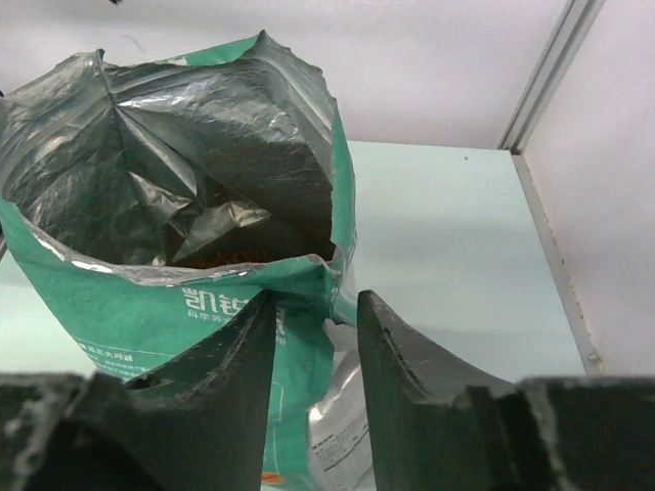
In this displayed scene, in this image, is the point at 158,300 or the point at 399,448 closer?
the point at 399,448

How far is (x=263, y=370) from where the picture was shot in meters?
0.113

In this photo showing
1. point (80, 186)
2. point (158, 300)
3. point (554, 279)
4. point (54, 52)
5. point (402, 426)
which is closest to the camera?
point (402, 426)

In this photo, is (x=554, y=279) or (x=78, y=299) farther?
(x=554, y=279)

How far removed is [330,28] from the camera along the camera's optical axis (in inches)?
24.07

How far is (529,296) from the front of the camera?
55.9 cm

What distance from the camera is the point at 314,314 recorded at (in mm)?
149

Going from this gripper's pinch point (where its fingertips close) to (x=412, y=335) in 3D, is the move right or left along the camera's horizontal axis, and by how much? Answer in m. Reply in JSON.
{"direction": "right", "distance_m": 0.024}

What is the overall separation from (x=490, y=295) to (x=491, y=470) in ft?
1.794

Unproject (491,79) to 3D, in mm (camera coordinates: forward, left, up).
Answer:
(670, -248, 252)

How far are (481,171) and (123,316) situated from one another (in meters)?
0.634

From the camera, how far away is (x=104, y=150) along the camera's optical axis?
203 millimetres

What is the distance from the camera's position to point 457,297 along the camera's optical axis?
1.801 ft

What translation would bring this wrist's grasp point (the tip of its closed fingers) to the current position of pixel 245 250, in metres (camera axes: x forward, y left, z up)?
(0.107, 0.044, 0.015)

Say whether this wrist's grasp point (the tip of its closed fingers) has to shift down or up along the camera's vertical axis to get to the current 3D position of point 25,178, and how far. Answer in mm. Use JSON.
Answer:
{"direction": "up", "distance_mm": 45}

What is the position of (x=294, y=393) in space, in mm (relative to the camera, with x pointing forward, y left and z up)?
(167, 13, -56)

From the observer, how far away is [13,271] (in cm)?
52.4

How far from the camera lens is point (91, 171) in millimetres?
201

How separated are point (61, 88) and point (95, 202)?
0.175ft

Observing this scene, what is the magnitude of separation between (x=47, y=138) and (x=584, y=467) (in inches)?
8.11

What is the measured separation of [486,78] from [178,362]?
69.9 centimetres

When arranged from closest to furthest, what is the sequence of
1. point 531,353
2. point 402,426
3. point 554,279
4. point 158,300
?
1. point 402,426
2. point 158,300
3. point 531,353
4. point 554,279

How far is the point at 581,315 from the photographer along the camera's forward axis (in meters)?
0.553

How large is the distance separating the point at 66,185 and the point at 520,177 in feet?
2.157

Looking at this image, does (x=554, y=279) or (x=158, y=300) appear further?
(x=554, y=279)

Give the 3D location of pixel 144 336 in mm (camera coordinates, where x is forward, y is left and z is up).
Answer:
(162, 68, -34)

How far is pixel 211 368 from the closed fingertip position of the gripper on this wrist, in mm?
69
